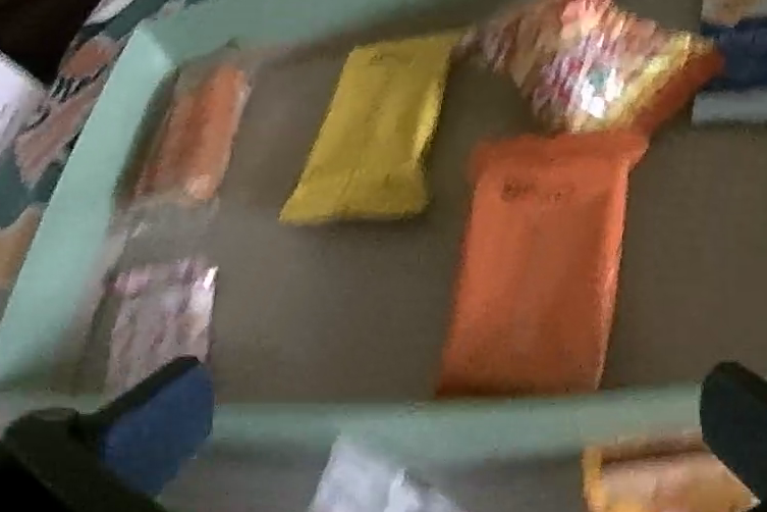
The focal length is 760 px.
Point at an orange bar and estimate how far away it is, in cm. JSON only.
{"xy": [543, 263], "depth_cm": 26.1}
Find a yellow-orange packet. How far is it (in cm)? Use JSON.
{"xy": [660, 508], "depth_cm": 21.0}
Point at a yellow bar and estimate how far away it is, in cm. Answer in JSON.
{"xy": [375, 136], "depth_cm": 33.8}
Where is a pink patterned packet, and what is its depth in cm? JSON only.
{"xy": [156, 324], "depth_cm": 32.7}
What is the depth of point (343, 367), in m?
0.294
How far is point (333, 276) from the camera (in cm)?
32.5
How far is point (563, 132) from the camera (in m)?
0.294
